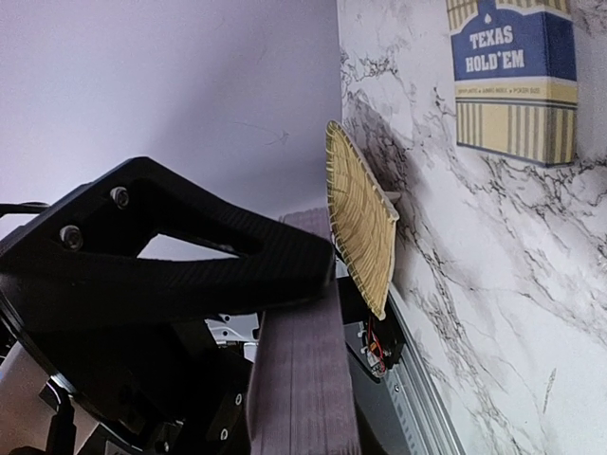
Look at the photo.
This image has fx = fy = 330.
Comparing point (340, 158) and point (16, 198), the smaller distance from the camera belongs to point (340, 158).
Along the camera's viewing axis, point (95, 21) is 35.0 cm out.
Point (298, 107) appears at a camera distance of 47.8 cm.
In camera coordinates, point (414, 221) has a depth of 26.5 cm.
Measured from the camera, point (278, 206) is 57.6 cm away.
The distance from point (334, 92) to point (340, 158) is 16.0 cm.
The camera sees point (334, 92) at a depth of 47.0 cm.
